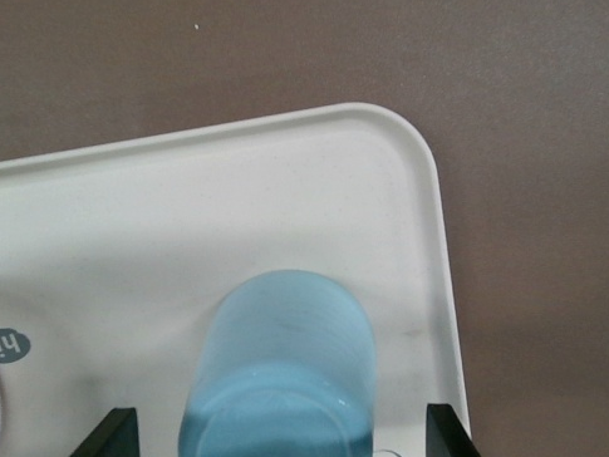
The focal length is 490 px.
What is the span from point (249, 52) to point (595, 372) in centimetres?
21.0

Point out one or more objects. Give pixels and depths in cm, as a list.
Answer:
- light blue cup (279, 402): 12.6 cm

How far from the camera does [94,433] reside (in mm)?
132

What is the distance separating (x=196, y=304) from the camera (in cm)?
21.5

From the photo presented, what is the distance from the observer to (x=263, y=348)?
0.464 feet

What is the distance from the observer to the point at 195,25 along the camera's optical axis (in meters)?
0.202

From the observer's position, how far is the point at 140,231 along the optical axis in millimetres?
211

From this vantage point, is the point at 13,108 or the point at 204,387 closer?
the point at 204,387

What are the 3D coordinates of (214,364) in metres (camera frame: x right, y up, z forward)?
(-0.027, -0.040, 0.144)

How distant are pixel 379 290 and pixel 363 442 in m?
0.089

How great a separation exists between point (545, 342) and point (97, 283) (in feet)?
0.663

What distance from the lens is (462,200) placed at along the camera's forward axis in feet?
0.688

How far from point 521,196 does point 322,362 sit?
125 mm

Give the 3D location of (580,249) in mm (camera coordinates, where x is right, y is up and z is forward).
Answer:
(123, -9, 212)

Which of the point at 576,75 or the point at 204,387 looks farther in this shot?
the point at 576,75

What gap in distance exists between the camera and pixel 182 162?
20.8cm

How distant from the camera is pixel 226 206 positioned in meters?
0.210

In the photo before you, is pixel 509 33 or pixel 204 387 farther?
pixel 509 33
